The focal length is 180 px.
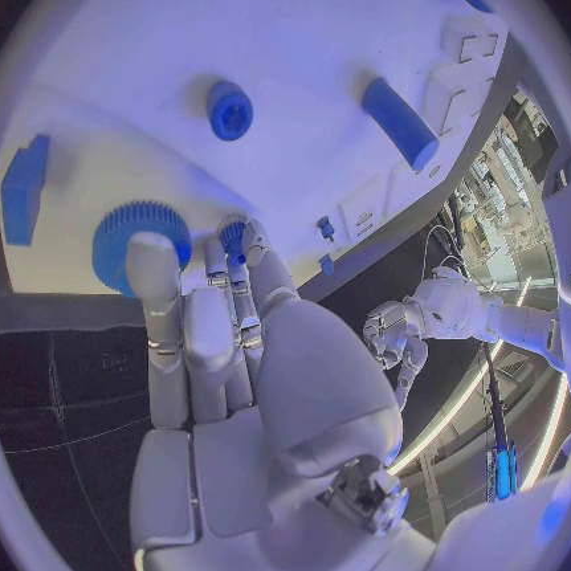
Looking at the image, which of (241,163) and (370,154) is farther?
(370,154)

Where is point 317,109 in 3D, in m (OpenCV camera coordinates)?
(0.014, -0.063, 0.065)

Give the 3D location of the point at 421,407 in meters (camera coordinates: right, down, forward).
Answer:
(0.949, 0.664, 0.904)

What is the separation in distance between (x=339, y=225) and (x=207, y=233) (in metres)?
0.156

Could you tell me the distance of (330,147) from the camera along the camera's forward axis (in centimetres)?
9.0

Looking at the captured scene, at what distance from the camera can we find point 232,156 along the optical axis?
0.220 ft

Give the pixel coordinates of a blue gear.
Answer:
(113,252)

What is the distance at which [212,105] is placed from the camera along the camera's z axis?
0.039 metres

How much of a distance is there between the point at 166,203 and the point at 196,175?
2.0 cm

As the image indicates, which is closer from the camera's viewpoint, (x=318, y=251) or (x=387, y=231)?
(x=318, y=251)

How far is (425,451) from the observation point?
1.521m

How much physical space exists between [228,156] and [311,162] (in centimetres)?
5.1

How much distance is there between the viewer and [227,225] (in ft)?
0.383

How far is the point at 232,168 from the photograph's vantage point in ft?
0.235

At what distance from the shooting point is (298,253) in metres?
0.218

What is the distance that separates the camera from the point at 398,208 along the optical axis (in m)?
0.241

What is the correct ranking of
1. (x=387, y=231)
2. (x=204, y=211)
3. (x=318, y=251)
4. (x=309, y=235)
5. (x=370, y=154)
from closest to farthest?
1. (x=204, y=211)
2. (x=370, y=154)
3. (x=309, y=235)
4. (x=318, y=251)
5. (x=387, y=231)

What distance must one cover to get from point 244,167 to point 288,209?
0.176ft
